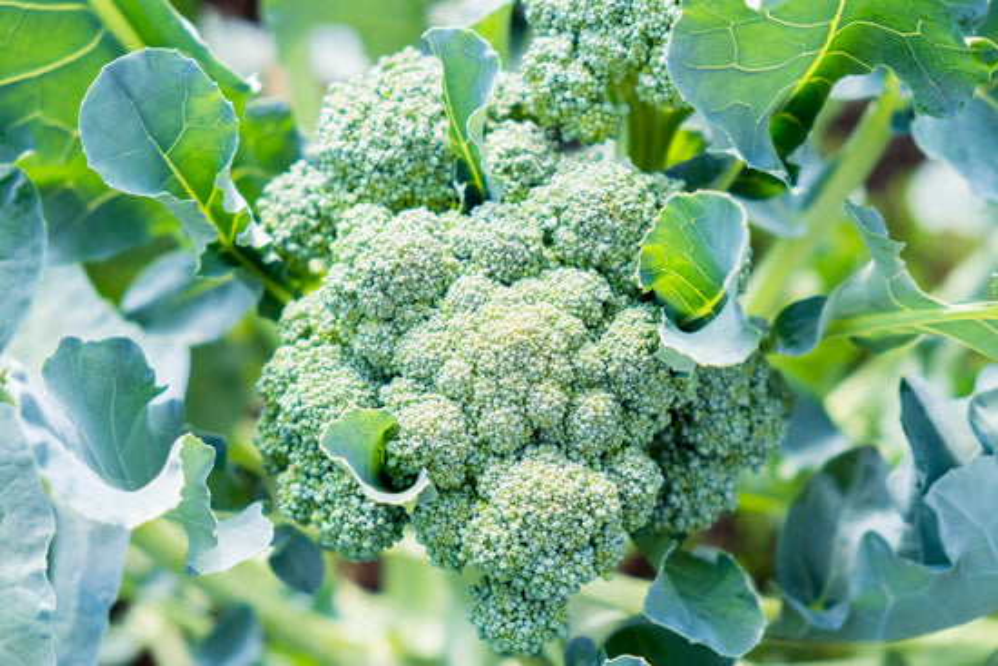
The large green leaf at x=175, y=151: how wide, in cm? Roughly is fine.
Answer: 4 centimeters
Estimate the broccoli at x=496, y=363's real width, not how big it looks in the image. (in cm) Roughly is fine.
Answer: 15 centimeters
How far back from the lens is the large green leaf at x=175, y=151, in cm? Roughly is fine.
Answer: 42 centimeters
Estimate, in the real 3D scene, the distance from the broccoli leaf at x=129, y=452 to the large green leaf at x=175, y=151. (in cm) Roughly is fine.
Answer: 9 centimeters
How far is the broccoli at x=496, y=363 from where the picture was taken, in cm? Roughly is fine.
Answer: 40 centimeters
